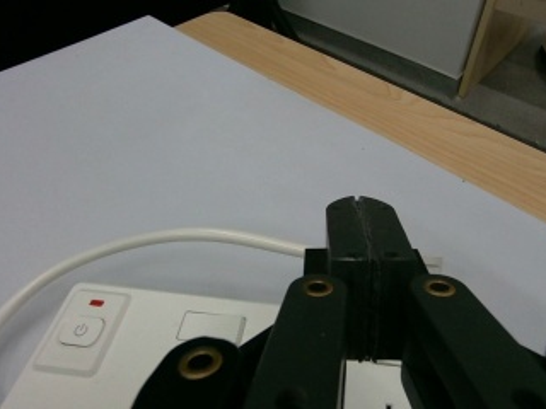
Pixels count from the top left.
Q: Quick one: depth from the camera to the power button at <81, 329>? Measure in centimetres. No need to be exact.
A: 17 centimetres
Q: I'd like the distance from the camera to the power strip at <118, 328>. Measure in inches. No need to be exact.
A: 7 inches
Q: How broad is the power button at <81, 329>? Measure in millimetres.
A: 13 millimetres
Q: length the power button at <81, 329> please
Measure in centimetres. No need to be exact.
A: 2 centimetres
